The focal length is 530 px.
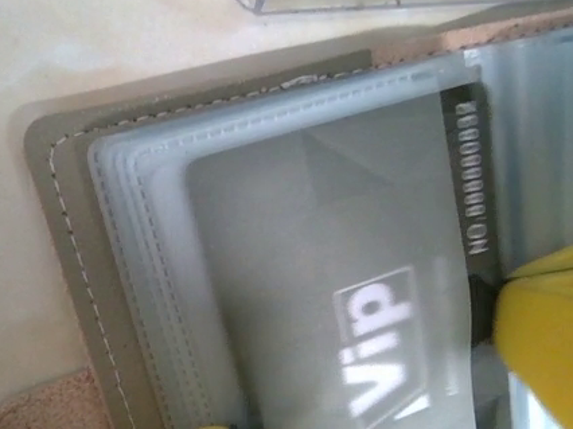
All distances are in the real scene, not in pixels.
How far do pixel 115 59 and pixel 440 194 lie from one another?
2.28 inches

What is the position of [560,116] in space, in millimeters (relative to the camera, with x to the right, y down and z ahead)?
(50, -18, 103)

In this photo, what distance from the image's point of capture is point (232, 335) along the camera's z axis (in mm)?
84

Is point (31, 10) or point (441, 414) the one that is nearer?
point (31, 10)

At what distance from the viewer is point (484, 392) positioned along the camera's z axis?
0.107m

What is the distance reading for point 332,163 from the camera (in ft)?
0.281

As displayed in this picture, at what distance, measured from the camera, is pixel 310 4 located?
91mm

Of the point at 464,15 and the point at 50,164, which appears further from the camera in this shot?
the point at 464,15

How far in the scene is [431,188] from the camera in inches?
3.69

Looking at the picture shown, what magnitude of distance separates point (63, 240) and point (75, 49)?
0.095 ft

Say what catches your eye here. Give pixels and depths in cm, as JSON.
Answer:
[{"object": "grey VIP card", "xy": [358, 339], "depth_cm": 9.3}, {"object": "holder", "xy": [74, 283], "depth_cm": 8.2}]

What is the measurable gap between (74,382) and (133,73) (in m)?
0.052

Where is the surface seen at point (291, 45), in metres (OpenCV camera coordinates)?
(0.001, -0.028, 0.091)

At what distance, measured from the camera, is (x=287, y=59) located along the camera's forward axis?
0.298 feet

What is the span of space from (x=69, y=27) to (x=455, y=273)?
0.250 ft

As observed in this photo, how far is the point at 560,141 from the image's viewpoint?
10.4cm

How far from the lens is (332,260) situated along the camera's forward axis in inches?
3.48
